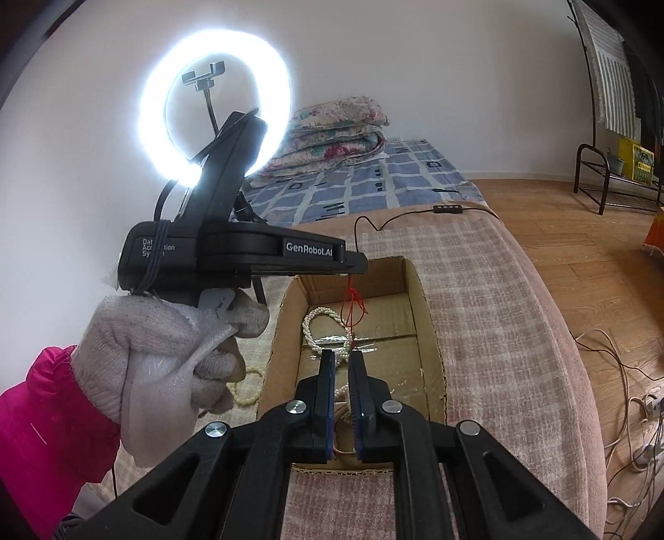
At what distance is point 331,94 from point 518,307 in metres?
1.550

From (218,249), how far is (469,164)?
1.783 m

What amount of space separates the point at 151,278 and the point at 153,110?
0.386 metres

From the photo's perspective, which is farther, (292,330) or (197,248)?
(292,330)

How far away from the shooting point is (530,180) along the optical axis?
4.226ft

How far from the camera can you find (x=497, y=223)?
1.507 feet

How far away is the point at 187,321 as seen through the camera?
0.373 feet

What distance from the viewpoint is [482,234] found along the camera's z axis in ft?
1.403

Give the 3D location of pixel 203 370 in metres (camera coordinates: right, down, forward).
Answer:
(-0.072, 0.045, 0.123)

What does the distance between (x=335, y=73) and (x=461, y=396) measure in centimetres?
166.3

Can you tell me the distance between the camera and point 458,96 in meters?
1.083

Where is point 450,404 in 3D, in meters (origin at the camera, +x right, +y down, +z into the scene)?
(0.126, 0.123, 0.235)

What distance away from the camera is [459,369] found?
26.2 centimetres

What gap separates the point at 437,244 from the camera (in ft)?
1.466

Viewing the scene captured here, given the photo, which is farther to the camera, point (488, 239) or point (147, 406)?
point (488, 239)

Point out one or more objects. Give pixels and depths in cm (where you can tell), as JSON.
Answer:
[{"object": "lit ring light", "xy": [216, 104]}, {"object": "beaded strand", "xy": [245, 392]}, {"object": "box", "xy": [418, 298], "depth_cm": 29.4}, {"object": "pearl necklace", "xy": [311, 327]}, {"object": "red cord", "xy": [352, 305]}]

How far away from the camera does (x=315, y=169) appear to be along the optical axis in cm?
112.4

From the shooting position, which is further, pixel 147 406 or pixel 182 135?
pixel 182 135
